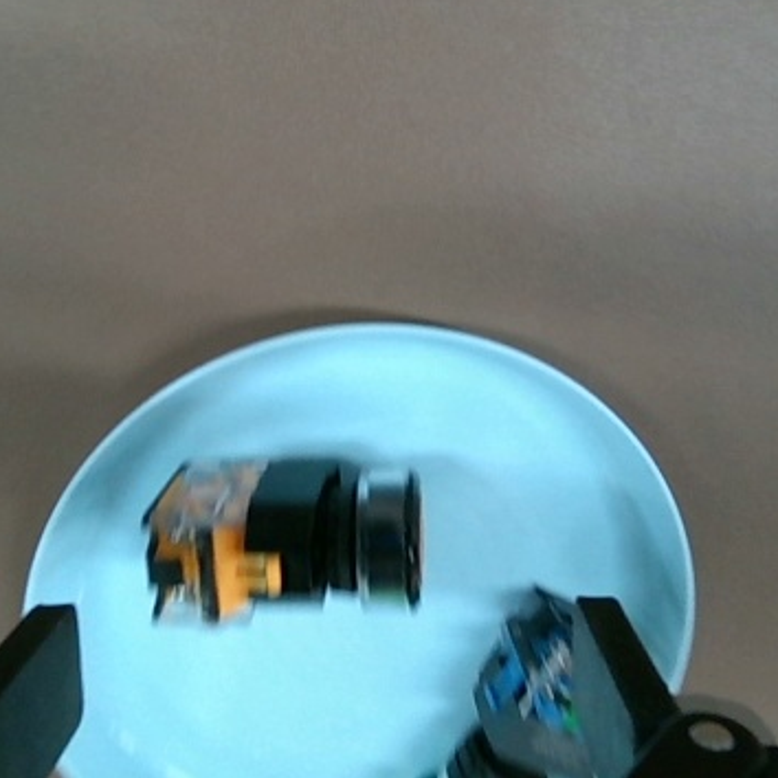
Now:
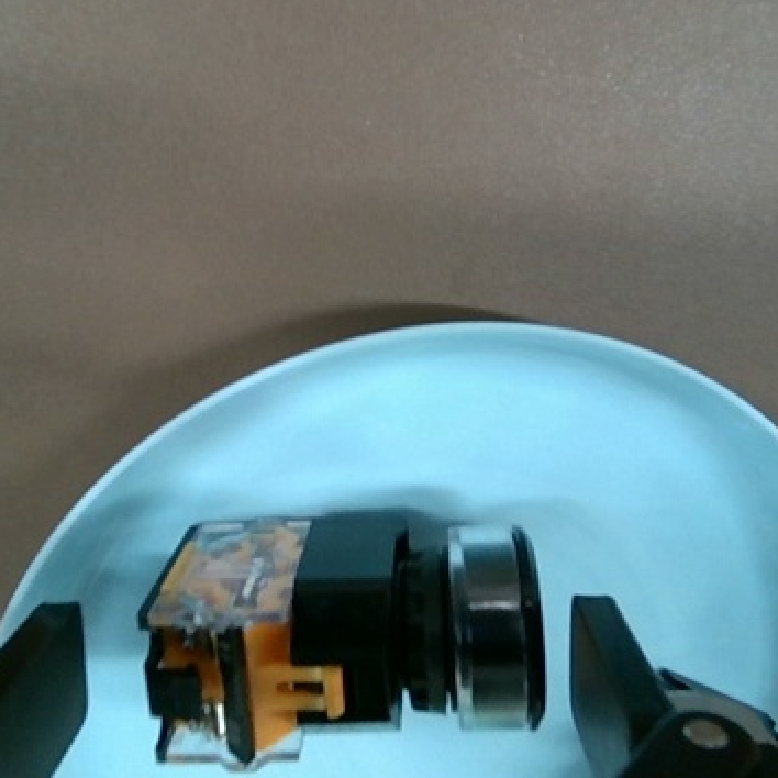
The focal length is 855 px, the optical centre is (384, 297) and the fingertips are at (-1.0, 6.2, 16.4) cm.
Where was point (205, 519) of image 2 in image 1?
[194, 456]
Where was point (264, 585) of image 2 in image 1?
[229, 505]
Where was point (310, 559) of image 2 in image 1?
[263, 488]
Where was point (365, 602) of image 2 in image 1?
[296, 518]
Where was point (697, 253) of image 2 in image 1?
[564, 258]
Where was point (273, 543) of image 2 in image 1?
[239, 478]
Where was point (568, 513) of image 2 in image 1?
[460, 463]
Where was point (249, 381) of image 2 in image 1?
[225, 359]
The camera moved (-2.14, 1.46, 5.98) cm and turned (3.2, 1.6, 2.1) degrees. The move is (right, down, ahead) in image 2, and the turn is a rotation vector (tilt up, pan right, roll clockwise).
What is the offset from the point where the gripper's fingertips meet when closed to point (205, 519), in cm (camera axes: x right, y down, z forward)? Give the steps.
Match in image 1: (194, 456)
Lens distortion: small
Corrected for the turn = (194, 456) rotated by (-3.2, -1.6, -2.1) degrees = (173, 515)
Shift in x = 173 − 205 = -32 px
Pixels from centre = 173 − 384 = -211 px
Depth = (focal length × move right − pixels from centre × move ahead) / shift = (855 × (-2.14) − (-211) × 5.98) / (-32) = (-1829.7 − (-1261.78)) / (-32) = -567.92 / (-32) = 17.7 cm
Right of the camera = (x − centre x) × depth / focal length = (205 − 384) × 17.7 / 855 = -3.7 cm
Down from the camera = (y − centre y) × depth / focal length = (519 − 297) × 17.7 / 855 = 4.6 cm
From the fingertips = (right, down, depth) − fingertips = (-3.7, 4.6, 17.7) − (-1.0, 6.2, 16.4) = (-2.7, -1.6, 1.3) cm
Between the fingers? no
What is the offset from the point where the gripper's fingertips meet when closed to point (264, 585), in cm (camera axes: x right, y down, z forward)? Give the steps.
Match in image 1: (229, 505)
Lens distortion: small
Corrected for the turn = (229, 505) rotated by (-3.2, -1.6, -2.1) degrees = (210, 564)
Shift in x = 210 − 264 = -54 px
Pixels from centre = 210 − 384 = -174 px
Depth = (focal length × move right − pixels from centre × move ahead) / shift = (855 × (-2.14) − (-174) × 5.98) / (-54) = (-1829.7 − (-1040.52)) / (-54) = -789.18 / (-54) = 14.6 cm
Right of the camera = (x − centre x) × depth / focal length = (264 − 384) × 14.6 / 855 = -2.0 cm
Down from the camera = (y − centre y) × depth / focal length = (585 − 297) × 14.6 / 855 = 4.9 cm
From the fingertips = (right, down, depth) − fingertips = (-2.0, 4.9, 14.6) − (-1.0, 6.2, 16.4) = (-1.0, -1.3, -1.8) cm
Between the fingers? maybe
